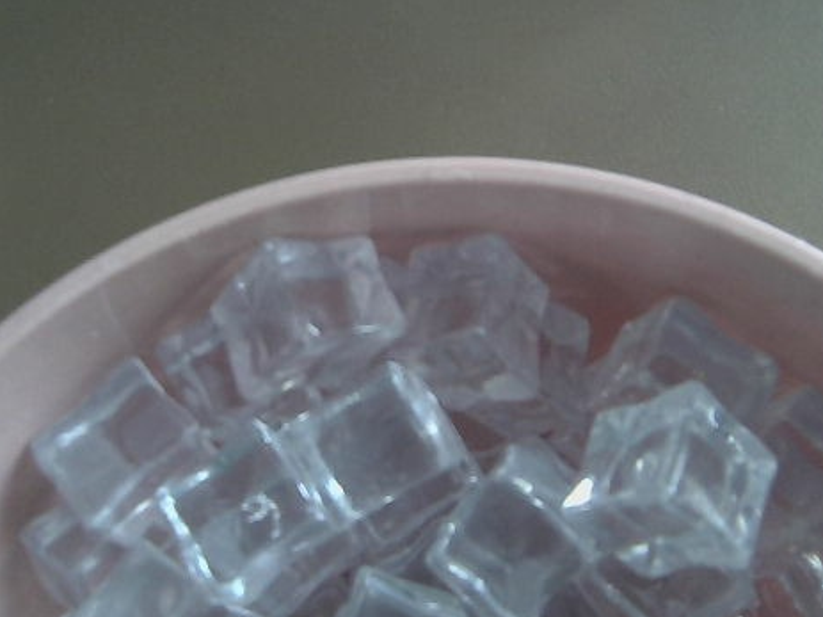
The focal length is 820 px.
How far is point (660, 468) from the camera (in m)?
0.142
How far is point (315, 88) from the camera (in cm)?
21.5
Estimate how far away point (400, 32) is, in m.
0.216
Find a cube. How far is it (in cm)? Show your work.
Location: (672, 491)
Edges: (643, 573), (708, 392)
Apparent size = √((708 - 643)² + (573 - 392)²) = 192 px
Real size ≈ 3.3 cm
Distance from the camera = focal length · real size / apparent size = 820 · 3.3 / 192 = 14.1 cm
